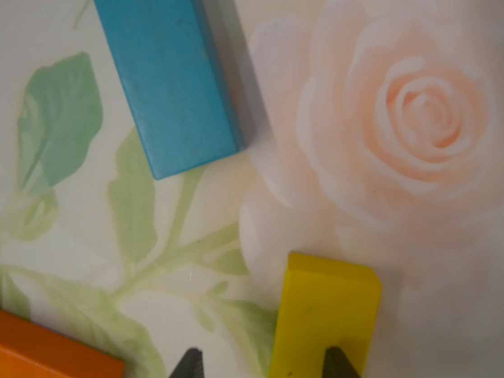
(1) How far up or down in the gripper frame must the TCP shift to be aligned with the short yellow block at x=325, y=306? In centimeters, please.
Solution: up: 1.2
